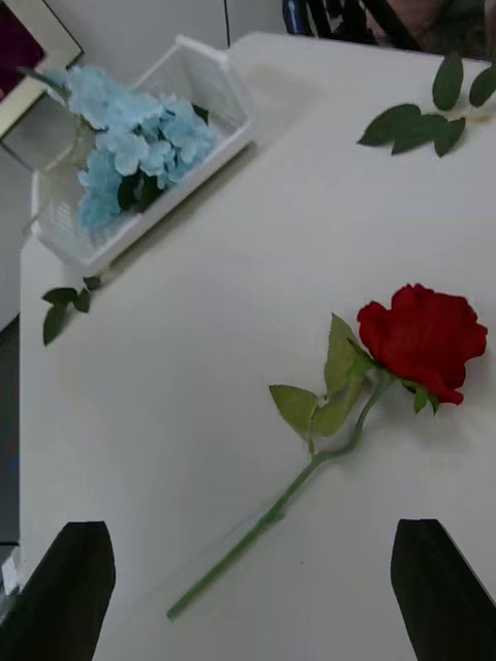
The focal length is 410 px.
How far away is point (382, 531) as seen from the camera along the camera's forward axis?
0.263 metres

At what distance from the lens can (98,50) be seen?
1887 millimetres

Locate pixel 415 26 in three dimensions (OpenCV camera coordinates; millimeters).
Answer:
(500, -883, 1159)

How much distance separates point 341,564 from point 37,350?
56.9 cm

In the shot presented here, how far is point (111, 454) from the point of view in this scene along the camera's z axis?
1.434 feet

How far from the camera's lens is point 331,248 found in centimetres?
41.6

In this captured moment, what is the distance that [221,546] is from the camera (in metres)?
0.317

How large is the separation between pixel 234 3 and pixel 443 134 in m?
2.106

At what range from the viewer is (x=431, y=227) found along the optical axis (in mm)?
362

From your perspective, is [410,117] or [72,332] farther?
[72,332]

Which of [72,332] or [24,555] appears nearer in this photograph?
[24,555]

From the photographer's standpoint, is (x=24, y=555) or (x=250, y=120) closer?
(x=24, y=555)

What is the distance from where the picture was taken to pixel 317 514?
29.0cm

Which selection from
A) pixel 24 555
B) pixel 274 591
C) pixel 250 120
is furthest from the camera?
pixel 250 120

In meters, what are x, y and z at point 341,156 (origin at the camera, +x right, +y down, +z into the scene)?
(0.118, -0.210, 0.484)

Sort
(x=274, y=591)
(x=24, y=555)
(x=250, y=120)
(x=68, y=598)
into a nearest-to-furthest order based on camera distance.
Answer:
(x=68, y=598) → (x=274, y=591) → (x=24, y=555) → (x=250, y=120)

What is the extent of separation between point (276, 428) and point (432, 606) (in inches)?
10.16

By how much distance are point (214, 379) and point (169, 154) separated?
1.142 feet

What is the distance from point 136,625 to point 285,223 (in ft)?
1.367

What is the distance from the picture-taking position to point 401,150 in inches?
16.96

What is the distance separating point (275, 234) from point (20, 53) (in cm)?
187.9

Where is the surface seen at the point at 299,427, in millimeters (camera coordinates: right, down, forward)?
(45, 77, 326)

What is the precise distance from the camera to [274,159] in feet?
1.836
